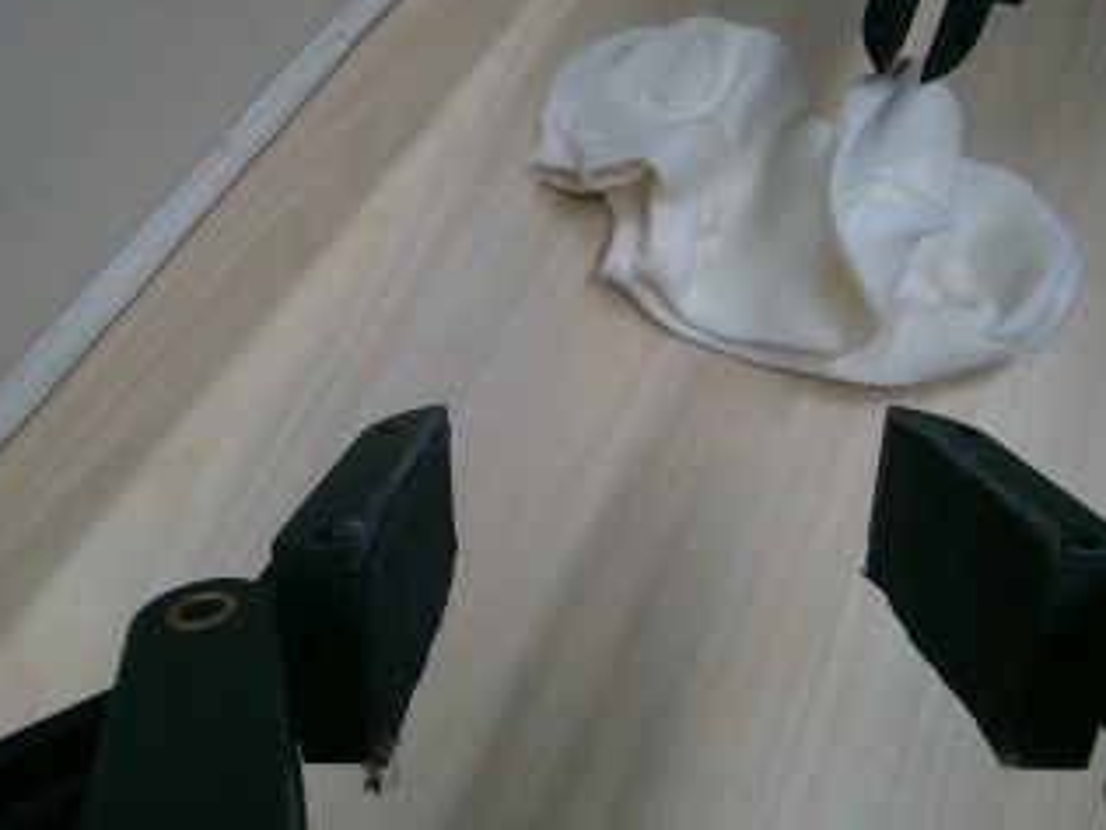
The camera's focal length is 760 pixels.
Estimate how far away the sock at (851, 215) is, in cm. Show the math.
Actual span ≈ 15.6 cm
Endpoints: (536, 147), (1080, 265)
Span in the image = √((1080 - 536)² + (265 - 147)²) = 557 px
Depth = focal length · actual span / span in the image = 760 · 15.6 / 557 = 21.3 cm
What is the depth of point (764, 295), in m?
0.209
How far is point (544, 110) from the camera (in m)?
0.229
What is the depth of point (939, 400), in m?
0.200
